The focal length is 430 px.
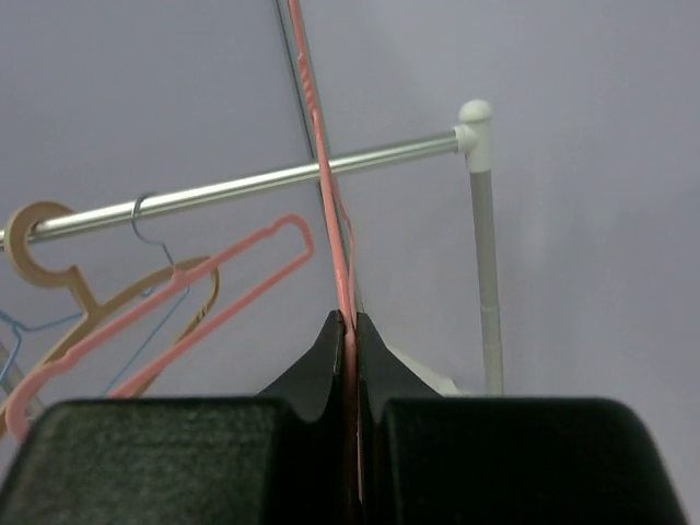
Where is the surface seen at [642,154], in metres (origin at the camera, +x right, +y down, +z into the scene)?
(0.270, -0.105, 0.396)

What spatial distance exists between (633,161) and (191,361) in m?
0.71

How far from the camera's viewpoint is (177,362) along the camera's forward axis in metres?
0.73

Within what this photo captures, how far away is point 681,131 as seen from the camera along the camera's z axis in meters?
0.36

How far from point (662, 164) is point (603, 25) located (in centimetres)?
13.6

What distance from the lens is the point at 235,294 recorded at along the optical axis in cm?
76.8

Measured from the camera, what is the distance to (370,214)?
0.77 meters

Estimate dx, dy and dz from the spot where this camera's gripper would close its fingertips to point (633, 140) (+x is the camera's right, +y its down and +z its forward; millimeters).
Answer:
(264, -138, 248)

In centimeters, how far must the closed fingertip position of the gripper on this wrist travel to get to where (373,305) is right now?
76.8

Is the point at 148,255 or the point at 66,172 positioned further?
the point at 148,255

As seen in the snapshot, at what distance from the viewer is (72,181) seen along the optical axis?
570mm

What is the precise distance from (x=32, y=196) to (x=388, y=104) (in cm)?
49.7

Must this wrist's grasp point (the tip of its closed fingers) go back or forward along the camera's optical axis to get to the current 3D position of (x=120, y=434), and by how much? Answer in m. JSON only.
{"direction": "back", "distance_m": 0.117}

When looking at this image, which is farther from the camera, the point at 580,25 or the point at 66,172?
the point at 66,172

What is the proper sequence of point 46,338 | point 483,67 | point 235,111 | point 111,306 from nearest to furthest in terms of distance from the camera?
1. point 111,306
2. point 483,67
3. point 46,338
4. point 235,111

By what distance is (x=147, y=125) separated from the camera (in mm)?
606

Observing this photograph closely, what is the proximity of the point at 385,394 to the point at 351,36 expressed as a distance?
0.66m

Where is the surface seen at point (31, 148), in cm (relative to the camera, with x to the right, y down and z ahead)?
(-41.0, -15.1, 53.6)

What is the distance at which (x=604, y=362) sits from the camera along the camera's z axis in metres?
0.53

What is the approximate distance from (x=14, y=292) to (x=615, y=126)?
28.84 inches

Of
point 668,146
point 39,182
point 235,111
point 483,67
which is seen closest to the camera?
point 668,146

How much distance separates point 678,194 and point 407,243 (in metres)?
0.40

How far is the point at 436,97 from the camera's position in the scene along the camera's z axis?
0.56 m

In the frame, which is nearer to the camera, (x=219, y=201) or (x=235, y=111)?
(x=219, y=201)

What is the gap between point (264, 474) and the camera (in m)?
0.03

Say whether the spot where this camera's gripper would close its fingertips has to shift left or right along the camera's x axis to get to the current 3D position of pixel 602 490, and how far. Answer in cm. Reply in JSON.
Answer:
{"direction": "right", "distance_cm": 1.9}

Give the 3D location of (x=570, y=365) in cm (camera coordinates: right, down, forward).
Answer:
(28.9, 13.2, 56.9)
